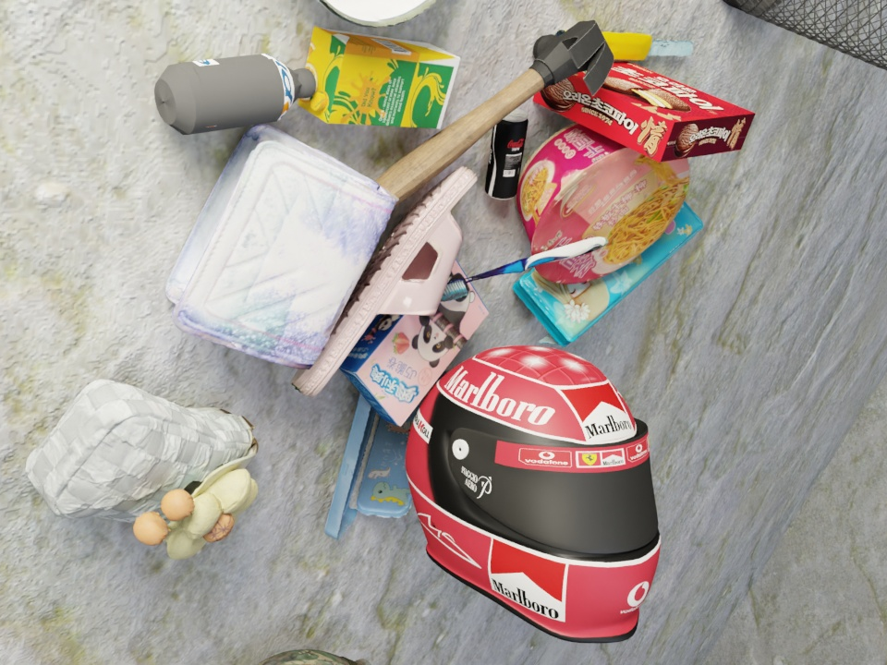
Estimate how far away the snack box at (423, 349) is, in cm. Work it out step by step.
Endpoints: (474, 288), (381, 417)
True span ≈ 15.3 cm
Apparent span = √((474 − 381)² + (417 − 288)²) = 159 px
Focal length ≈ 850 px
Depth = focal length × true span ÷ apparent span = 850 × 15.3 ÷ 159 = 81.8 cm
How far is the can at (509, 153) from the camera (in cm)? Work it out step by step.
Endpoints: (515, 109), (502, 199)
True span ≈ 8.6 cm
Apparent span = √((515 − 502)² + (199 − 109)²) = 91 px
Depth = focal length × true span ÷ apparent span = 850 × 8.6 ÷ 91 = 80.3 cm
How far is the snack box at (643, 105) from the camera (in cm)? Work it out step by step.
Endpoints: (568, 79), (740, 149)
True span ≈ 17.4 cm
Apparent span = √((740 − 568)² + (149 − 79)²) = 186 px
Depth = focal length × true span ÷ apparent span = 850 × 17.4 ÷ 186 = 79.5 cm
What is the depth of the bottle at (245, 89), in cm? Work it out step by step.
Endpoints: (155, 102), (316, 84)
True span ≈ 11.0 cm
Apparent span = √((316 − 155)² + (102 − 84)²) = 162 px
Depth = focal length × true span ÷ apparent span = 850 × 11.0 ÷ 162 = 57.7 cm
